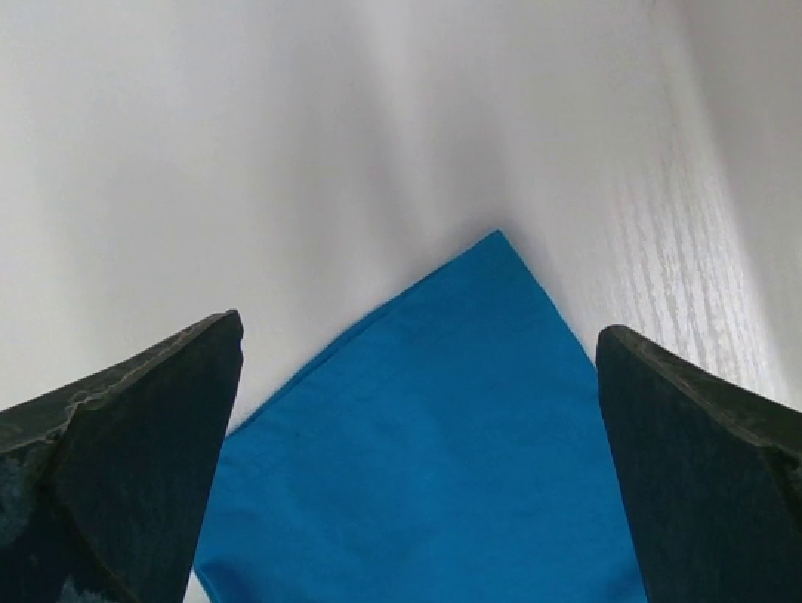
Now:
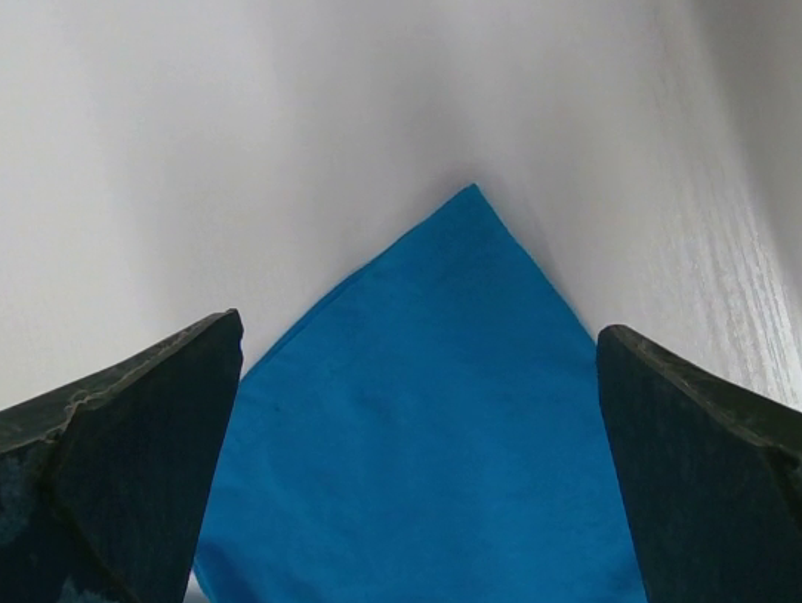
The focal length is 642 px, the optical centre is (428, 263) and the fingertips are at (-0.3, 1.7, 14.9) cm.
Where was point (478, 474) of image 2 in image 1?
[489, 495]
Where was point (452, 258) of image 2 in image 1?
[475, 296]
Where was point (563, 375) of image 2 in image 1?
[571, 404]
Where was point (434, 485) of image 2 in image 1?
[446, 505]
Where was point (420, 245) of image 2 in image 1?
[446, 283]
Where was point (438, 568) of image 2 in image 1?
[447, 583]
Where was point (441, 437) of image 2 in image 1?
[456, 461]
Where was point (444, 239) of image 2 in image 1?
[469, 278]
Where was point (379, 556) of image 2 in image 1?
[390, 573]
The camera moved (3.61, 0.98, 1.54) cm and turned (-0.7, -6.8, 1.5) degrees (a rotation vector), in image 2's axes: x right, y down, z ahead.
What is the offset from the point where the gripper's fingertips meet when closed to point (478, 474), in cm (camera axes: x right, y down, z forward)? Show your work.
Same point in image 1: (489, 495)
Lens distortion: small
With the camera's turn undone = (489, 495) rotated by (0.7, 6.8, -1.5) degrees = (573, 488)
Disparity in x = 573 − 478 = 95 px
Pixels from centre = 573 − 428 = 145 px
Depth = (focal length × move right − pixels from centre × move ahead) / disparity = (642 × 3.61 − 145 × 1.54) / 95 = (2317.62 − 223.3) / 95 = 2094.32 / 95 = 22.0 cm
Right of the camera = (x − centre x) × depth / focal length = (478 − 428) × 22.0 / 642 = 1.7 cm
Down from the camera = (y − centre y) × depth / focal length = (474 − 263) × 22.0 / 642 = 7.2 cm
From the fingertips = (right, down, depth) − fingertips = (1.7, 7.2, 22.0) − (-0.3, 1.7, 14.9) = (2.0, 5.5, 7.1) cm
Between the fingers? no
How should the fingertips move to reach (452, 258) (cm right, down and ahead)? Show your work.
Same point in image 1: (475, 296)
Lens distortion: small
With the camera's turn undone = (475, 296) rotated by (0.7, 6.8, -1.5) degrees = (553, 286)
Disparity in x = 553 − 452 = 101 px
Pixels from centre = 553 − 428 = 125 px
Depth = (focal length × move right − pixels from centre × move ahead) / disparity = (642 × 3.61 − 125 × 1.54) / 101 = (2317.62 − 192.5) / 101 = 2125.12 / 101 = 21.0 cm
Right of the camera = (x − centre x) × depth / focal length = (452 − 428) × 21.0 / 642 = 0.8 cm
Down from the camera = (y − centre y) × depth / focal length = (258 − 263) × 21.0 / 642 = -0.2 cm
From the fingertips = (right, down, depth) − fingertips = (0.8, -0.2, 21.0) − (-0.3, 1.7, 14.9) = (1.1, -1.9, 6.1) cm
Between the fingers? no
